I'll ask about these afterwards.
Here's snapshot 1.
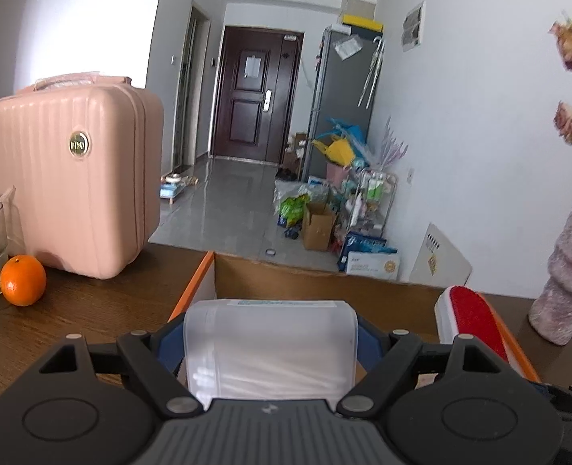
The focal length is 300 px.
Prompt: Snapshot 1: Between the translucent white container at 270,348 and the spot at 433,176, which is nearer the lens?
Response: the translucent white container at 270,348

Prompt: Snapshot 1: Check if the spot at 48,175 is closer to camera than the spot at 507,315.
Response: yes

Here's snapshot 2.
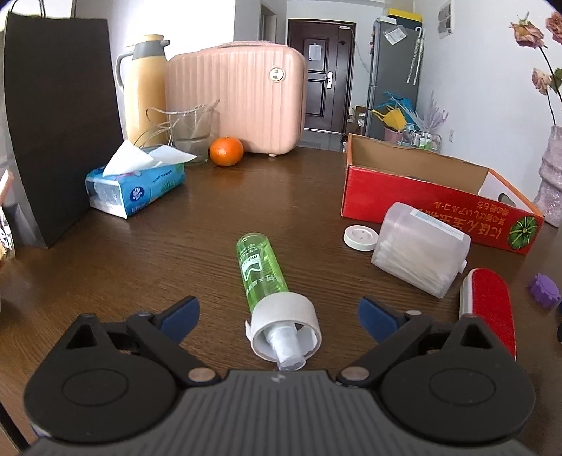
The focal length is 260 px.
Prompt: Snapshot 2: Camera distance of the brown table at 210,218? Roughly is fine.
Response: 0.32 metres

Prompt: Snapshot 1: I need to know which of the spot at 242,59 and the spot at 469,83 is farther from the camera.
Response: the spot at 242,59

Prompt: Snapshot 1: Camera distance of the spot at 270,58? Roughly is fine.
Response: 3.90 metres

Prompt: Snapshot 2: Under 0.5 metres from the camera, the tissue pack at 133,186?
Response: yes

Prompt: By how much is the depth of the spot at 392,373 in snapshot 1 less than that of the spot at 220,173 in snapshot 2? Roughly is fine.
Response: 0.38 metres

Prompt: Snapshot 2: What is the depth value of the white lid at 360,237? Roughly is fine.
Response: 0.28 metres

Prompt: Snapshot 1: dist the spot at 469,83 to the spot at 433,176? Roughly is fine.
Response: 0.51 metres

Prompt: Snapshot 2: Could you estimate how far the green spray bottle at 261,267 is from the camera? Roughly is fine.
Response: 0.20 metres

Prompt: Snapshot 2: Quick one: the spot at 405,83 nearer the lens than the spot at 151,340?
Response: no

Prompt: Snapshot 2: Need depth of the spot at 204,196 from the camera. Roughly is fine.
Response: 0.37 metres

